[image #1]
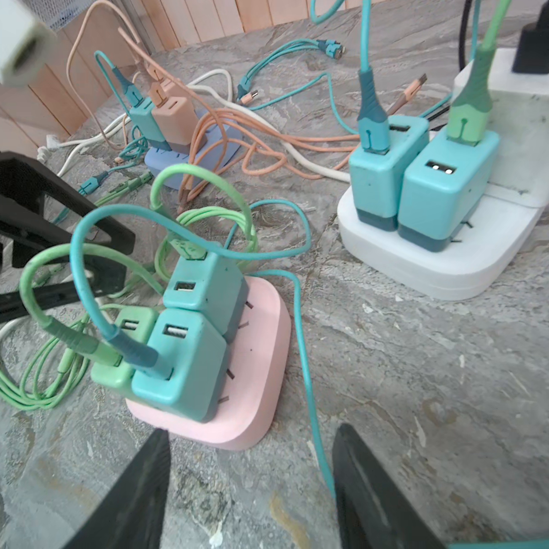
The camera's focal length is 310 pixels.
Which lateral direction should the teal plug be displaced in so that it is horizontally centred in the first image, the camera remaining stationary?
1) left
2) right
2
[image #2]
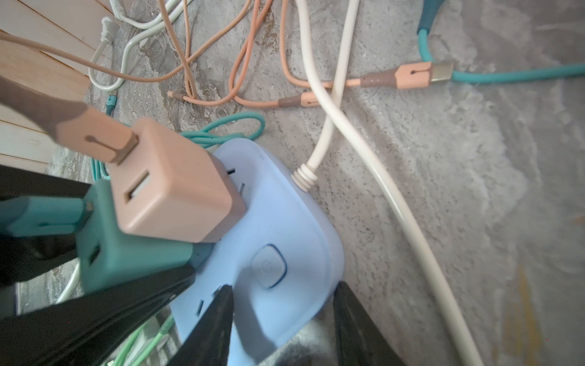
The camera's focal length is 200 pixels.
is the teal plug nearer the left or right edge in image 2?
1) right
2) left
2
